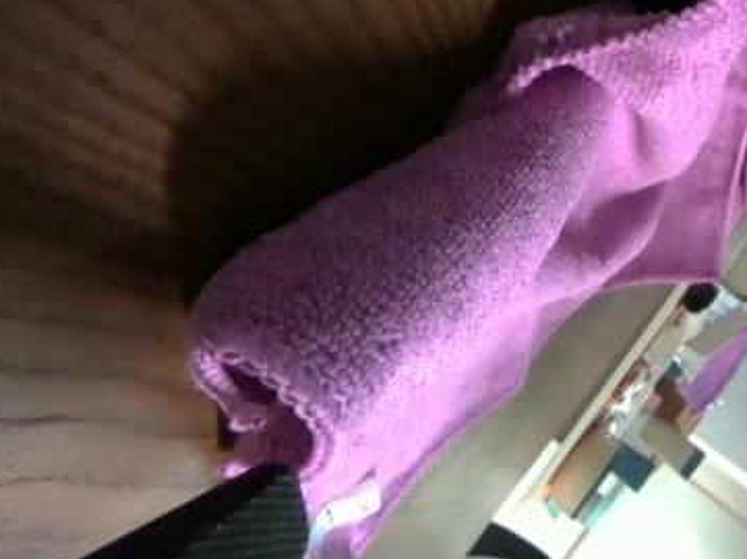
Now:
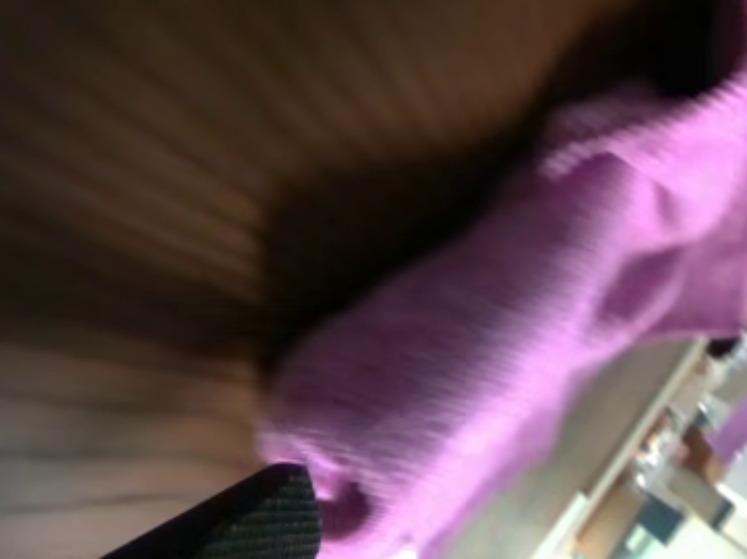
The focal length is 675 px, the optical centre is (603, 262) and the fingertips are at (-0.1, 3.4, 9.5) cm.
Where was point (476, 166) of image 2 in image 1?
[431, 76]
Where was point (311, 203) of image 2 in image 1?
[246, 97]
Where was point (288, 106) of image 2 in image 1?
out of view
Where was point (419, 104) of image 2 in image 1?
out of view
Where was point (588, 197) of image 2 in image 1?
[557, 116]
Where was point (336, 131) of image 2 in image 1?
[273, 16]
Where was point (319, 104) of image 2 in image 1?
out of view
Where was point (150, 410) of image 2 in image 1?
[72, 326]
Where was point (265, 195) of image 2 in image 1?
[191, 83]
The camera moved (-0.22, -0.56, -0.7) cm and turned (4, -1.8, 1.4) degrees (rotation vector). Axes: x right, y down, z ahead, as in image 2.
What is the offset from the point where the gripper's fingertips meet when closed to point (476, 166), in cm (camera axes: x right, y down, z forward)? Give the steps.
Match in image 1: (431, 76)
Lens distortion: small
Without the rotation = (431, 76) rotated by (-4, 1.8, -1.4) degrees = (452, 131)
Shift in y = 131 - 166 = -35 px
Pixels from centre = 131 - 262 = -131 px
Depth = (focal length · move down - pixels from centre · move ahead) / shift = (675 · (-0.56) - (-131) · (-0.7)) / (-35) = (-378 - 91.7) / (-35) = -469.7 / (-35) = 13.4 cm
Right of the camera = (x - centre x) · depth / focal length = (476 - 603) · 13.4 / 675 = -2.5 cm
Down from the camera = (y - centre y) · depth / focal length = (166 - 262) · 13.4 / 675 = -1.9 cm
From the fingertips = (right, down, depth) - fingertips = (-2.5, -1.9, 13.4) - (-0.1, 3.4, 9.5) = (-2.4, -5.3, 3.9) cm
Between the fingers? no
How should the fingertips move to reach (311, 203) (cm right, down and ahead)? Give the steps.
Match in image 1: (246, 97)
Lens distortion: small
Without the rotation = (246, 97) rotated by (-4, 1.8, -1.4) degrees = (274, 157)
Shift in y = 157 - 203 = -46 px
Pixels from centre = 157 - 262 = -105 px
Depth = (focal length · move down - pixels from centre · move ahead) / shift = (675 · (-0.56) - (-105) · (-0.7)) / (-46) = (-378 - 73.5) / (-46) = -451.5 / (-46) = 9.8 cm
Right of the camera = (x - centre x) · depth / focal length = (311 - 603) · 9.8 / 675 = -4.2 cm
Down from the camera = (y - centre y) · depth / focal length = (203 - 262) · 9.8 / 675 = -0.9 cm
From the fingertips = (right, down, depth) - fingertips = (-4.2, -0.9, 9.8) - (-0.1, 3.4, 9.5) = (-4.1, -4.3, 0.3) cm
Between the fingers? no
